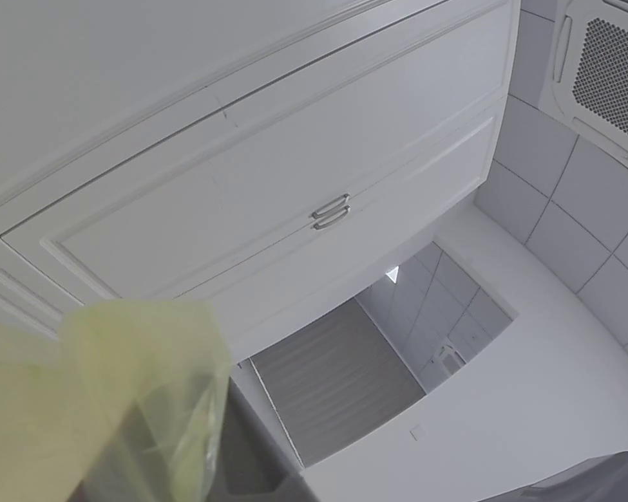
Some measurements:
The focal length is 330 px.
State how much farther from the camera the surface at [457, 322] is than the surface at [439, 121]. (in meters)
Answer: about 3.315 m
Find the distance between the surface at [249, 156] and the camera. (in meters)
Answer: about 0.580 m
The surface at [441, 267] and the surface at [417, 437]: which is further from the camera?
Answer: the surface at [441, 267]
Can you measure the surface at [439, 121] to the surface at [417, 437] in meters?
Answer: about 2.024 m
